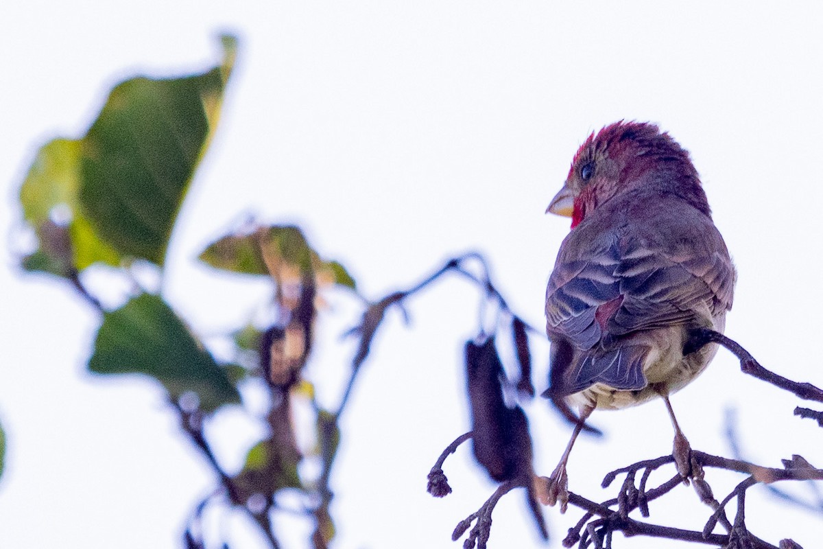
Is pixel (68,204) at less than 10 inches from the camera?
No.
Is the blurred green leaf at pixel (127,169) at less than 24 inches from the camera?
Yes.
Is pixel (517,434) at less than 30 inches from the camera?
Yes.
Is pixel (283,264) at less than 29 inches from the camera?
Yes.
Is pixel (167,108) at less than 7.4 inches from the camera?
No.
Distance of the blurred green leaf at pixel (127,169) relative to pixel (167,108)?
Roughly 1.7 centimeters.
